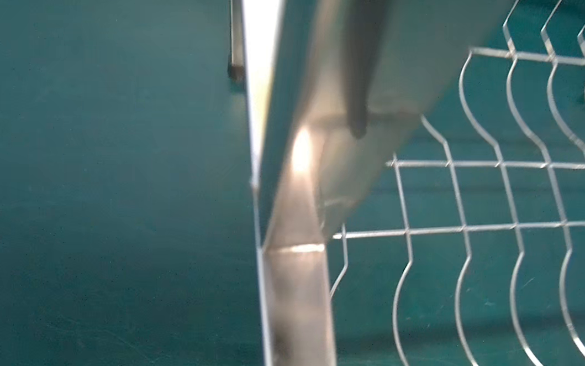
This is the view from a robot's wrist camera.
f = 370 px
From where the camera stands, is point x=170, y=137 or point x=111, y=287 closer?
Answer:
point x=111, y=287
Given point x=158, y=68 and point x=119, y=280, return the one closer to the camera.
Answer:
point x=119, y=280
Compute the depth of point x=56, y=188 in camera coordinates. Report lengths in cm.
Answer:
around 21.6 centimeters
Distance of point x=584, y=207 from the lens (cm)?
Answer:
around 24.6 centimeters
